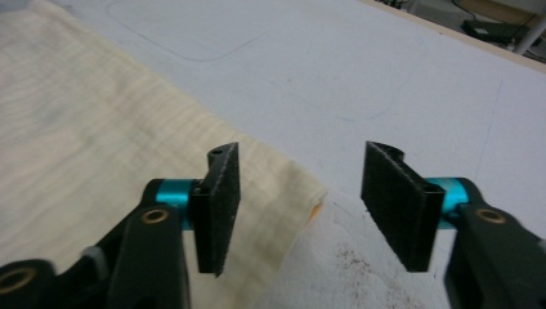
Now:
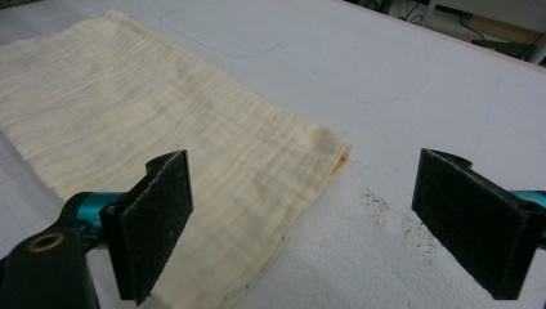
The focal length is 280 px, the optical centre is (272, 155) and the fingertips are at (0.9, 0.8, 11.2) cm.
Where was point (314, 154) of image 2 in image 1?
[278, 207]
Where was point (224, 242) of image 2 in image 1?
out of view
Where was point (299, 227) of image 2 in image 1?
out of view
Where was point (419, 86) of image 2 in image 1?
[411, 96]
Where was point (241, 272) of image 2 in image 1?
out of view
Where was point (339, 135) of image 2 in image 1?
[310, 179]
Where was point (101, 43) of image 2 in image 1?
[21, 44]
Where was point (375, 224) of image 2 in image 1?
[353, 297]
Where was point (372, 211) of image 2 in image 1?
[351, 277]
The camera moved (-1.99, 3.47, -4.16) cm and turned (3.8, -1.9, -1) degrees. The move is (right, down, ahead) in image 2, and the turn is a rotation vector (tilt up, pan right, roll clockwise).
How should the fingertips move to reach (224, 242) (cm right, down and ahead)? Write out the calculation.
Same point in image 1: out of view, so can't triangulate
Estimated depth ≈ 14.5 cm
Right of the camera = (x - centre x) * depth / focal length = (224 - 272) * 14.5 / 280 = -2.5 cm
Down from the camera = (y - centre y) * depth / focal length = (242 - 155) * 14.5 / 280 = 4.5 cm
From the fingertips = (right, down, depth) - fingertips = (-2.5, 4.5, 14.5) - (0.9, 0.8, 11.2) = (-3.4, 3.7, 3.3) cm
Would the fingertips close on that exact spot? no
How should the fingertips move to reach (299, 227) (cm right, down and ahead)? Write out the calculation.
Same point in image 1: out of view, so can't triangulate
Estimated depth ≈ 15.6 cm
Right of the camera = (x - centre x) * depth / focal length = (299 - 272) * 15.6 / 280 = 1.5 cm
Down from the camera = (y - centre y) * depth / focal length = (227 - 155) * 15.6 / 280 = 4.0 cm
From the fingertips = (right, down, depth) - fingertips = (1.5, 4.0, 15.6) - (0.9, 0.8, 11.2) = (0.6, 3.2, 4.4) cm
Would the fingertips close on that exact spot? no
